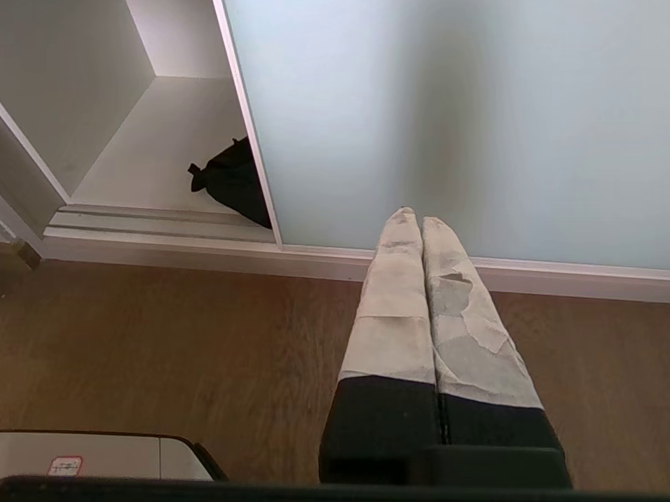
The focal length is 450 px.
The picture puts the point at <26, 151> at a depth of 90.9 cm.
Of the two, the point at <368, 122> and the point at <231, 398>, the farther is the point at <231, 398>.
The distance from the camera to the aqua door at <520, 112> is 60.2 cm.
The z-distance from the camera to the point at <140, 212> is 97.8 cm.
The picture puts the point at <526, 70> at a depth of 55.4 cm.
